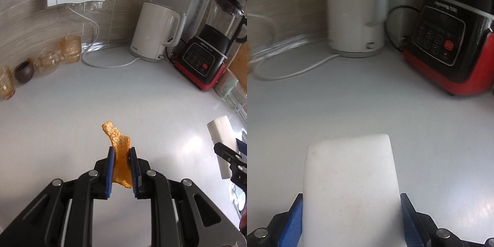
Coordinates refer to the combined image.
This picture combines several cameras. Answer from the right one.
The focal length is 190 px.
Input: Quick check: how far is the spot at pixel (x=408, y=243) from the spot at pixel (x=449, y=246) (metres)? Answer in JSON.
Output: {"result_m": 0.029}
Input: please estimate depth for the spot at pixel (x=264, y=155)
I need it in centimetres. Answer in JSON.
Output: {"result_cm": 23.7}
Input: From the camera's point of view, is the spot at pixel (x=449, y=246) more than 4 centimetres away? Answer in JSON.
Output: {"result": true}
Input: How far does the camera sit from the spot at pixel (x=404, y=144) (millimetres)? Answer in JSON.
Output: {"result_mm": 266}
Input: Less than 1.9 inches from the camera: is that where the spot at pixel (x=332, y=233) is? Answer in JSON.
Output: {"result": false}
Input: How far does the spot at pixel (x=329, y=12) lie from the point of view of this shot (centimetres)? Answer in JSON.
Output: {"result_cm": 39.5}
